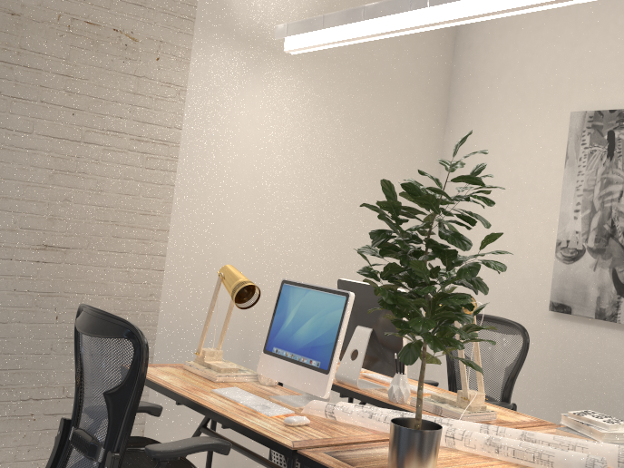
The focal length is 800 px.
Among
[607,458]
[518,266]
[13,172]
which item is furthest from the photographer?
[518,266]

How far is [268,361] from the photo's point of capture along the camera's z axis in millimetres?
3411

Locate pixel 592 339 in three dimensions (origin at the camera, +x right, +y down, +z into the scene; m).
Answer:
(1.58, 0.60, 4.45)

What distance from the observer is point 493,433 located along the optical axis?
113 inches

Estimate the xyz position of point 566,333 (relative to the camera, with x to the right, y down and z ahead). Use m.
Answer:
(1.48, 0.58, 4.60)

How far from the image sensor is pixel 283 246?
4833 millimetres

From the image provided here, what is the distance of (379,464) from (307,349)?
790 mm

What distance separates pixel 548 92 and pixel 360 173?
1277 mm

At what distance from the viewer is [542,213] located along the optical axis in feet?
15.8

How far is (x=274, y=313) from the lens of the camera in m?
3.47

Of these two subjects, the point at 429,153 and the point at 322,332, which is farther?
the point at 429,153

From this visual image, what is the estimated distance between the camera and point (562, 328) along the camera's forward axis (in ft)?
15.2

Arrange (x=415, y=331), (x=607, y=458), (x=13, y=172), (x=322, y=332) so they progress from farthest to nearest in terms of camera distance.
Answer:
(x=13, y=172) > (x=322, y=332) > (x=607, y=458) > (x=415, y=331)

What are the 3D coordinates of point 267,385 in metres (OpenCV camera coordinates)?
(-0.20, 0.67, 3.58)

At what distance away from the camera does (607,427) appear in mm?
2951

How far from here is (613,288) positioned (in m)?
4.32

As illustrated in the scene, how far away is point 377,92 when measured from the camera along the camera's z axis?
5.18 m

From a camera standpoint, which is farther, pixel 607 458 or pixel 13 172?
pixel 13 172

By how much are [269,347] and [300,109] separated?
6.13 feet

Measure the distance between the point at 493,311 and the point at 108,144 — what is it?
2544 mm

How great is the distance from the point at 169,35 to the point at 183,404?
205cm

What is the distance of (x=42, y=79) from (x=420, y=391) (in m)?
2.53

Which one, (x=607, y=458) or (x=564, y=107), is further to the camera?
(x=564, y=107)
